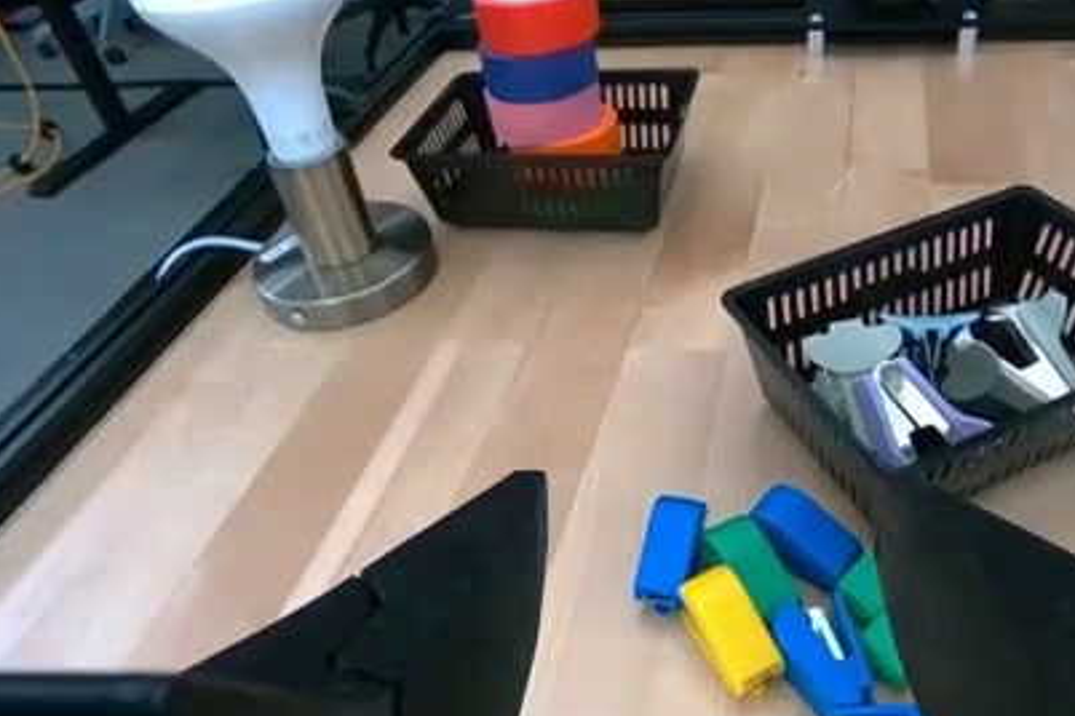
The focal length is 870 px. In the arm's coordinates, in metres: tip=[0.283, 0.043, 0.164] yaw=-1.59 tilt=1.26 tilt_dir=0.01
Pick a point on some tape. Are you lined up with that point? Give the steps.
Tape: pixel (533, 6)
Going straight down, the gripper lands: below the picture
Offset right in the picture ≈ -0.061 m
Offset up in the picture ≈ 0.363 m
Picture right, in the arm's axes = (cos(yaw), sin(yaw)) = (cos(-1.59), sin(-1.59)) = (-0.019, -1.000)
Picture up, in the arm's axes = (-sin(yaw), cos(yaw)) = (1.000, -0.019)
Move = offset right · picture right + offset up · picture up = -0.061 · (-0.019, -1.000) + 0.363 · (1.000, -0.019) = (0.364, 0.054) m
Target = tip + move = (0.283, 0.043) + (0.364, 0.054) = (0.647, 0.097) m
Length of the move = √(0.364² + 0.054²) = 0.368 m
Lined up (within 0.02 m)? 0.368 ≥ 0.02, so no
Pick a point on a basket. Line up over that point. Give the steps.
Basket: pixel (1004, 247)
Going straight down, the gripper lands: below the picture
Offset right in the picture ≈ 0.149 m
Offset up in the picture ≈ 0.268 m
Picture right, in the arm's axes = (cos(yaw), sin(yaw)) = (cos(-1.59), sin(-1.59)) = (-0.019, -1.000)
Picture up, in the arm's axes = (-sin(yaw), cos(yaw)) = (1.000, -0.019)
Move = offset right · picture right + offset up · picture up = 0.149 · (-0.019, -1.000) + 0.268 · (1.000, -0.019) = (0.265, -0.154) m
Target = tip + move = (0.283, 0.043) + (0.265, -0.154) = (0.548, -0.111) m
Length of the move = √(0.265² + (-0.154)²) = 0.306 m
Already lined up (within 0.02 m)? 0.306 ≥ 0.02, so no
